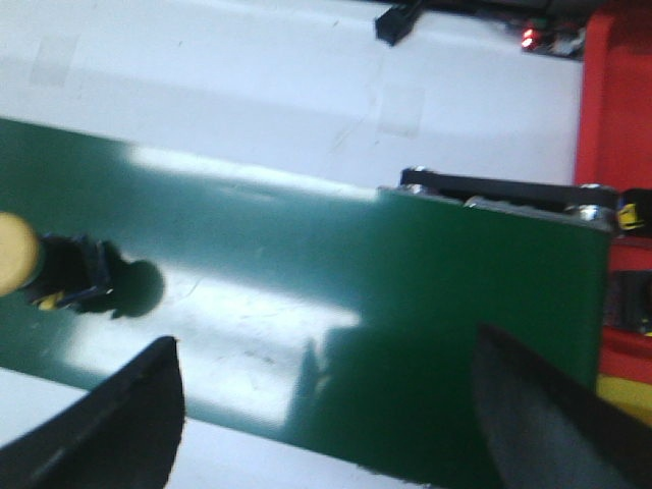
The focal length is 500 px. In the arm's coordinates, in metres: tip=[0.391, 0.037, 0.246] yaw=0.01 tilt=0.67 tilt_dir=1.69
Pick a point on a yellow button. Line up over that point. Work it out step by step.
Yellow button: pixel (18, 241)
Spot straight below the gripper: (358, 381)
Gap right in the picture ≈ -0.146 m
Gap up in the picture ≈ 0.064 m
Picture right, in the arm's axes = (cos(yaw), sin(yaw)) = (cos(0.01), sin(0.01)) = (1.000, 0.010)
Picture up, in the arm's axes = (-sin(yaw), cos(yaw)) = (-0.010, 1.000)
Move = gap right × picture right + gap up × picture up = -0.146 × (1.000, 0.010) + 0.064 × (-0.010, 1.000) = (-0.147, 0.063) m
New position = tip + move = (0.391, 0.037) + (-0.147, 0.063) = (0.244, 0.100) m
Length of the move = √((-0.147)² + 0.063²) = 0.160 m
Lined up already (within 0.02 m)? 0.160 ≥ 0.02, so no
